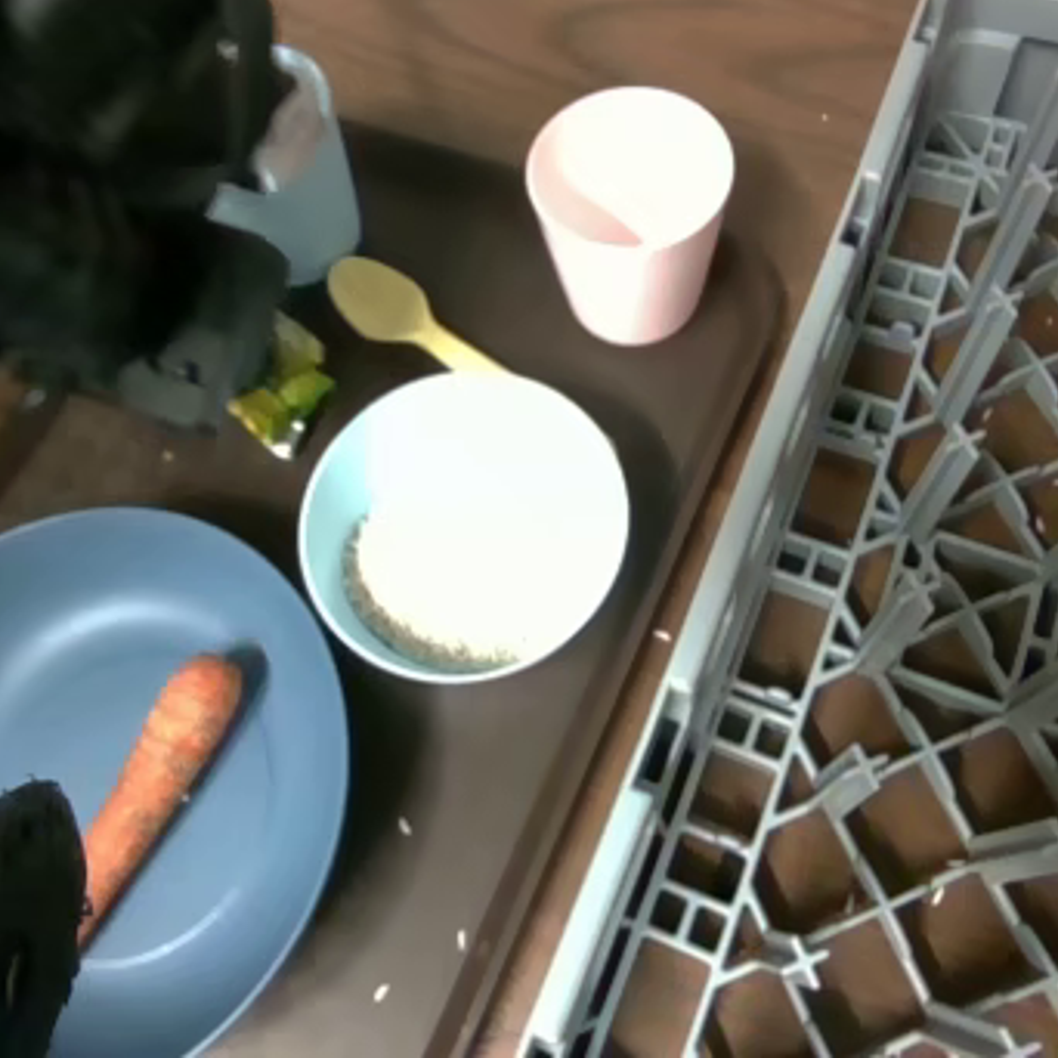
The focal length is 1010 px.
Which side of the image would the bowl at (477,459) move toward on its way to the carrot, the left or the right? Return JSON.
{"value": "left"}
Would the bowl at (477,459) turn out narrow enough for fingers spreading to 6 cm? Return JSON.
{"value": false}
In the displayed image, does the bowl at (477,459) lie down or up relative to the carrot? Return JSON.
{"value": "up"}
